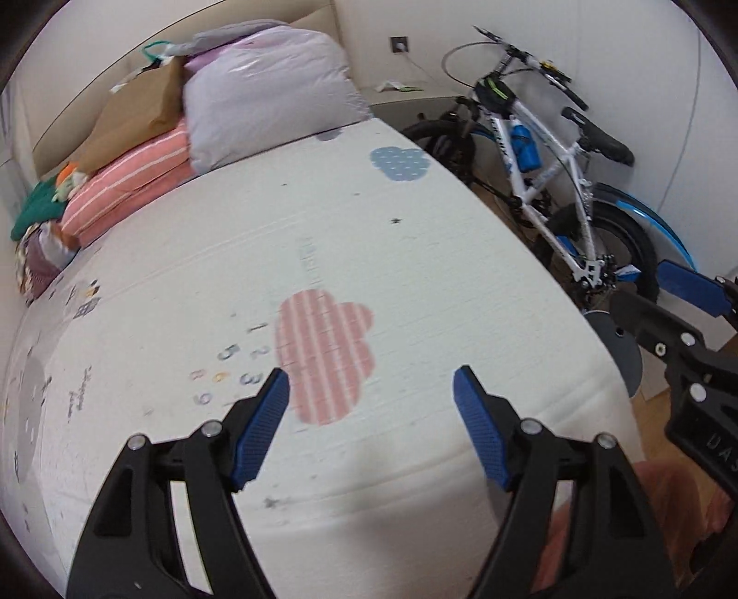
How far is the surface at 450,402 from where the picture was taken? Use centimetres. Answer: ~23.1 centimetres
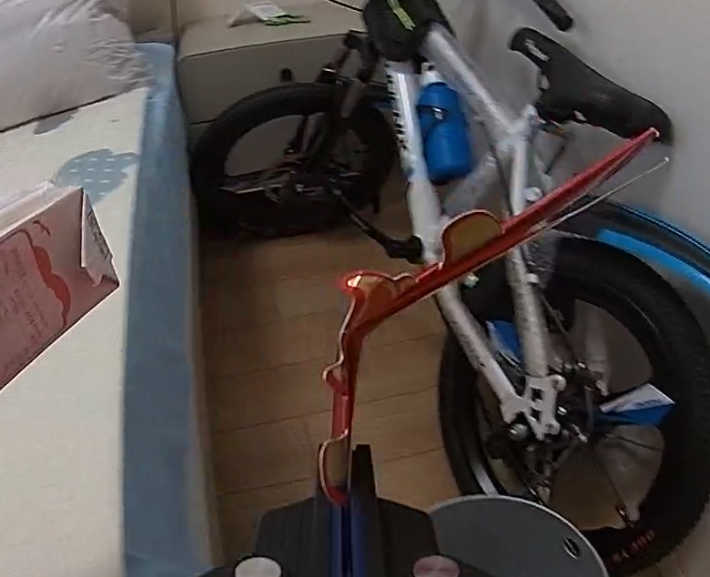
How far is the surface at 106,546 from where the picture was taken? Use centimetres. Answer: ~23.6 centimetres
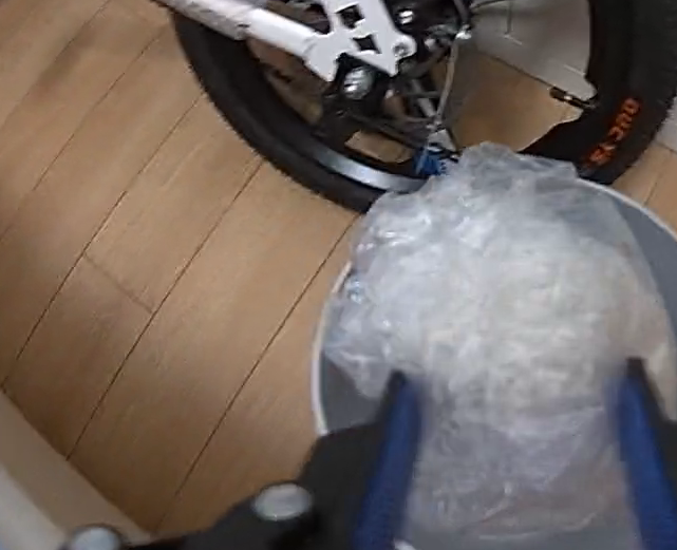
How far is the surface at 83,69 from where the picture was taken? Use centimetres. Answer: ~78.5 centimetres
